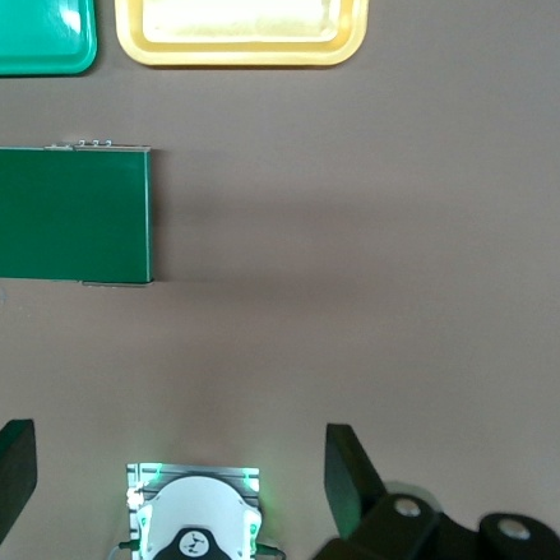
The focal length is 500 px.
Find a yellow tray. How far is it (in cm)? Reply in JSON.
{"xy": [193, 5], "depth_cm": 54.0}
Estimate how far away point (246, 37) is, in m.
0.547
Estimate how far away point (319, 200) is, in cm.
59.3
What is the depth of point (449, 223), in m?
0.593
